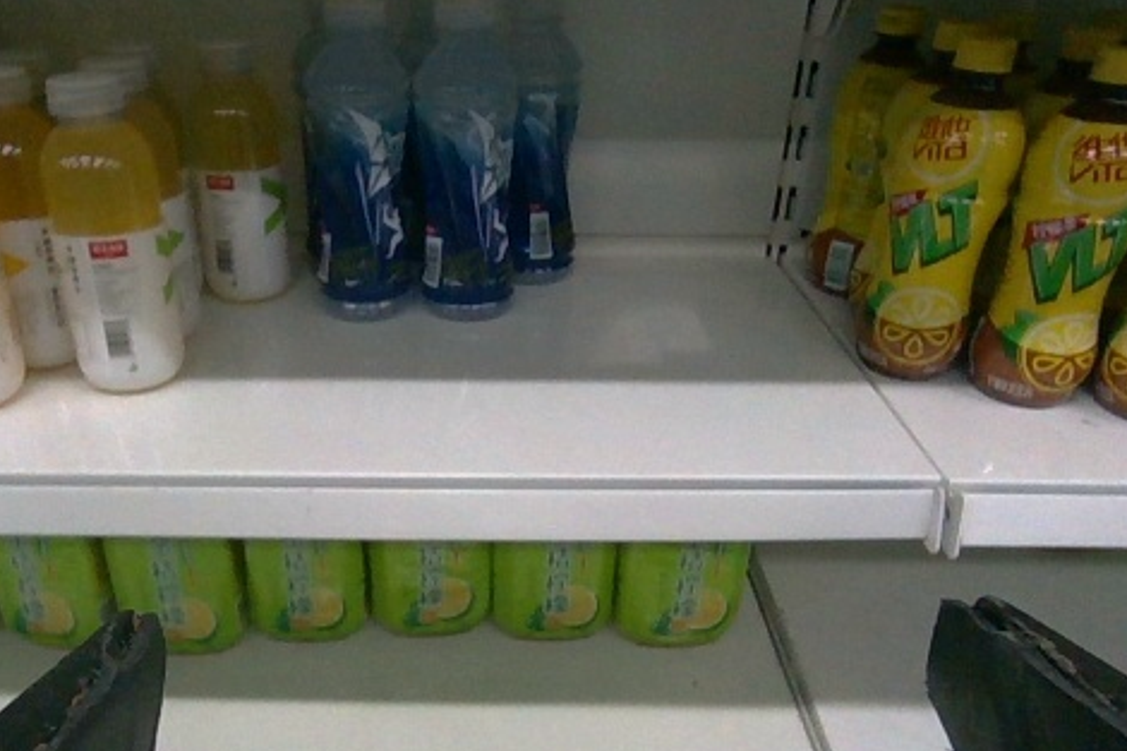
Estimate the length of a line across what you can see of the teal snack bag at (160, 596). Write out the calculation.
Physical span: about 9.3 cm
Edges: (116, 596), (240, 596)
Apparent span = 240 - 116 = 124 px
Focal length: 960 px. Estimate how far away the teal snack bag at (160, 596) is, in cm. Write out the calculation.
Distance = focal length * physical span / apparent span = 960 * 9.3 / 124 = 72.0 cm
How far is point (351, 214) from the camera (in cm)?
66.4
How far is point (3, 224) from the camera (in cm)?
57.0
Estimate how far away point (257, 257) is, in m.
0.707
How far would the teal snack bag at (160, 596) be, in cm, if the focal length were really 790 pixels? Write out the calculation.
Distance = focal length * physical span / apparent span = 790 * 9.3 / 124 = 59.3 cm
